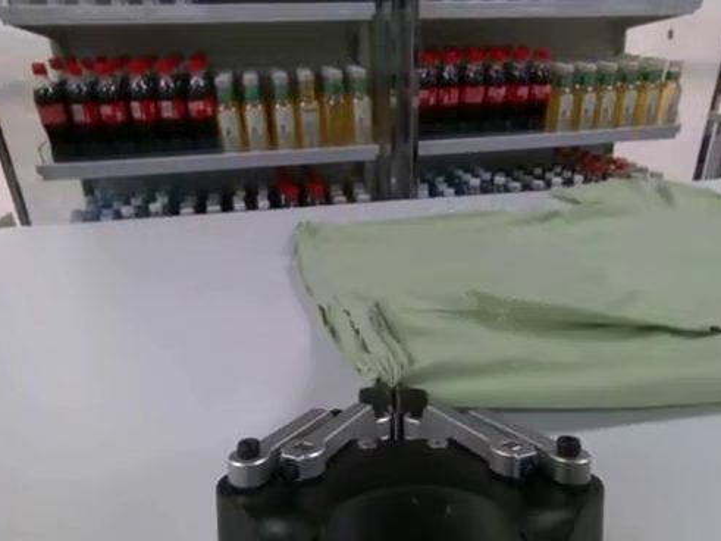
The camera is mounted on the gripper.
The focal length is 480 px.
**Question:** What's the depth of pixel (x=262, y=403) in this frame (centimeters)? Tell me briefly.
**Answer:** Looks like 27.4 centimetres.

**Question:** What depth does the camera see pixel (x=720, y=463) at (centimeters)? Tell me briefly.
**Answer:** Roughly 22.2 centimetres.

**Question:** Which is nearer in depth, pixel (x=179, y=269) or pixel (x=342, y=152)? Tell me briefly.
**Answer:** Pixel (x=179, y=269) is the nearer one.

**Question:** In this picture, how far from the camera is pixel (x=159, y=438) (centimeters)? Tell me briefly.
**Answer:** Close to 25.0 centimetres.

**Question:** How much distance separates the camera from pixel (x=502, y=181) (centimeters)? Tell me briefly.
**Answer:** 148.2 centimetres.

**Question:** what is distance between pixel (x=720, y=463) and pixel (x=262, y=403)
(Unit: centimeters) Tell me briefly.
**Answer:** Approximately 23.3 centimetres.

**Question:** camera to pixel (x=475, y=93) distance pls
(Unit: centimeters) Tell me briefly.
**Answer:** Looks like 137.9 centimetres.

